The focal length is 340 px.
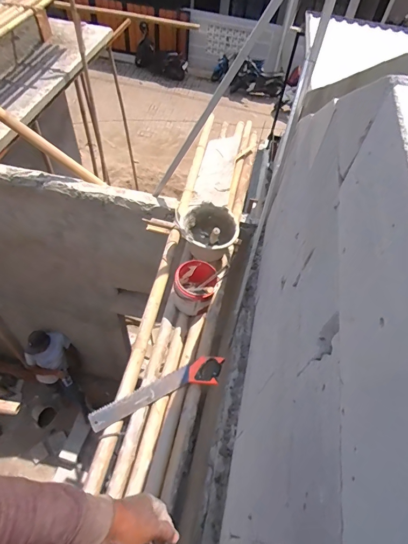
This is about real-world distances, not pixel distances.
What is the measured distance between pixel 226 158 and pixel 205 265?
86.7 centimetres

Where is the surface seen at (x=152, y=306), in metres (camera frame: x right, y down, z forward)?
(-0.237, 0.160, 1.591)

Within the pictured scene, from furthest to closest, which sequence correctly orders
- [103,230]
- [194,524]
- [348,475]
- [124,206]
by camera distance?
[103,230] → [124,206] → [194,524] → [348,475]

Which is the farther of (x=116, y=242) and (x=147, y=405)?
(x=116, y=242)

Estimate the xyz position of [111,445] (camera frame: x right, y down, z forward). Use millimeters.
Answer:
(-330, 619, 1233)

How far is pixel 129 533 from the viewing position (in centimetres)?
45.3

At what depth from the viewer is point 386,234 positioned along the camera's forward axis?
0.392 meters

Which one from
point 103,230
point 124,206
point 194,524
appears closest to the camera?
point 194,524

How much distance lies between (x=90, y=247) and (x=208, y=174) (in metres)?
0.961

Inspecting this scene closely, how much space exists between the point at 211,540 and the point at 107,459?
0.428 metres

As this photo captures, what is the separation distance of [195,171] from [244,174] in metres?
0.302

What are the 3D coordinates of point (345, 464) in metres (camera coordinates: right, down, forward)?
(0.149, 0.202, 0.364)

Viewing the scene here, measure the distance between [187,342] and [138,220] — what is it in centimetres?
102.9

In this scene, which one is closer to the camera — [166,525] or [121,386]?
[166,525]

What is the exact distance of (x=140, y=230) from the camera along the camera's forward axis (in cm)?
231.1

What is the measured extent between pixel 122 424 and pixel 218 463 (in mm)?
378

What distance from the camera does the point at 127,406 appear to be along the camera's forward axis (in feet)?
4.260

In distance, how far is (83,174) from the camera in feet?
7.391

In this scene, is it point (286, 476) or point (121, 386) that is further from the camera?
point (121, 386)

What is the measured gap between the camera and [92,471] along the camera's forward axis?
1181 mm

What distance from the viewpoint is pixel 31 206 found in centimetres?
190.7

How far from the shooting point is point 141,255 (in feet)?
8.195

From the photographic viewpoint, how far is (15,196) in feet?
5.903
